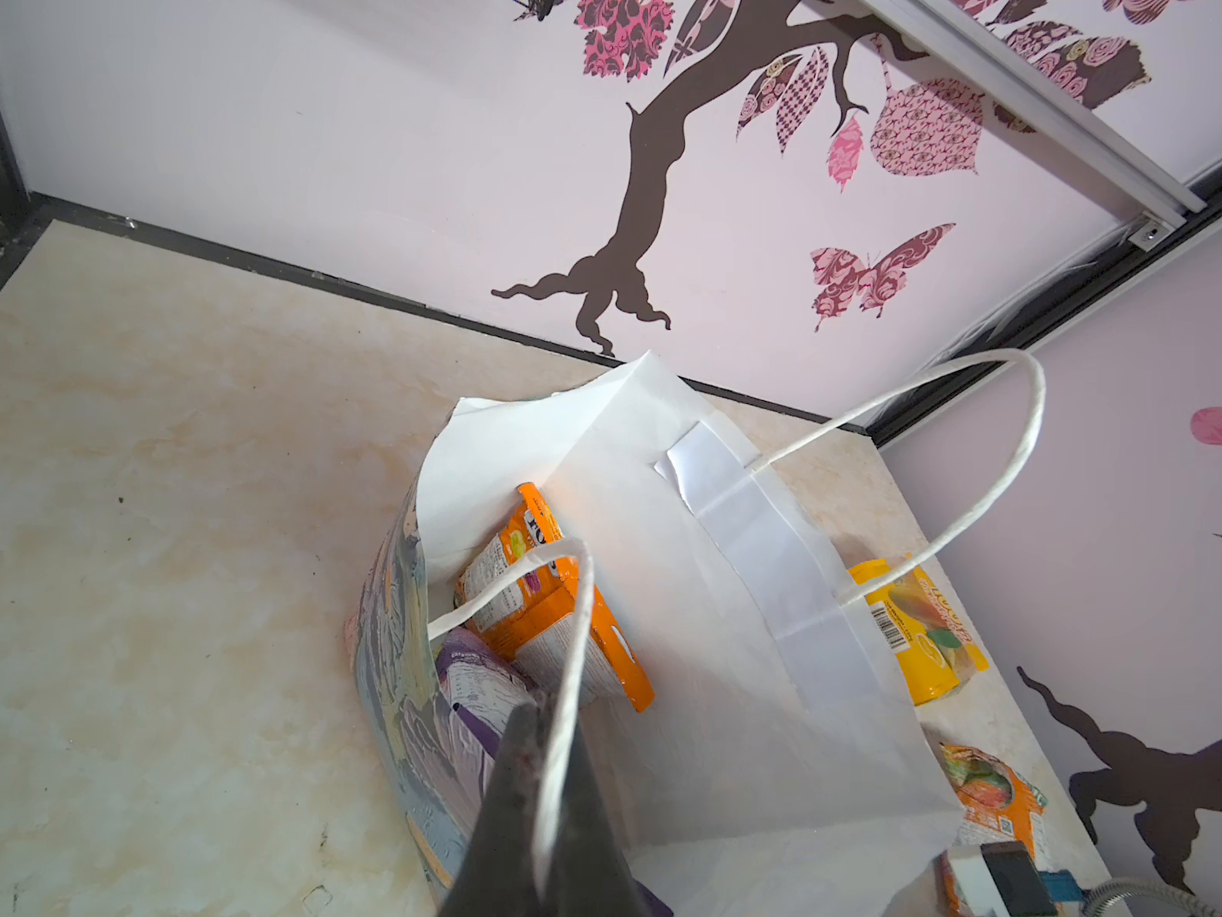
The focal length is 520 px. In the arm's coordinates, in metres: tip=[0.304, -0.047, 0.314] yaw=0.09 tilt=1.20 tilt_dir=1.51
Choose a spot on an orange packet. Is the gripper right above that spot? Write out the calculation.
Orange packet: at (550, 618)
Where the gripper would land: (341, 860)
Error right in the image ≈ 0.088 m
Error up in the image ≈ 0.108 m
Image right, in the arm's axes = (cos(yaw), sin(yaw)) = (cos(0.09), sin(0.09)) = (0.996, 0.090)
Image up, in the arm's axes = (-sin(yaw), cos(yaw)) = (-0.090, 0.996)
Move = error right * image right + error up * image up = 0.088 * (0.996, 0.090) + 0.108 * (-0.090, 0.996) = (0.078, 0.115) m
New position = tip + move = (0.304, -0.047) + (0.078, 0.115) = (0.382, 0.068) m
Length of the move = sqrt(0.078^2 + 0.115^2) = 0.139 m
Lined up (within 0.02 m)? 0.139 >= 0.02, so no
